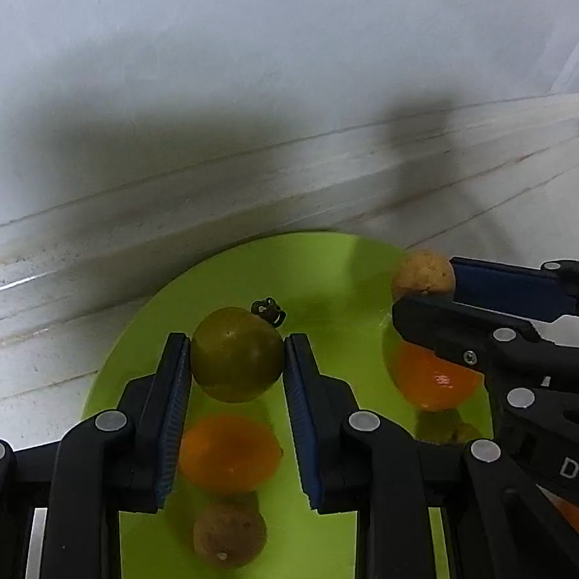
[request] Before the grasp: does the green fruit near (x=236, y=356) fit within a 40 mm grip aperture?
[reply] Yes
[request] What's the distance from my viewpoint to the small brown fruit near (x=228, y=532)?
[reply] 118 mm
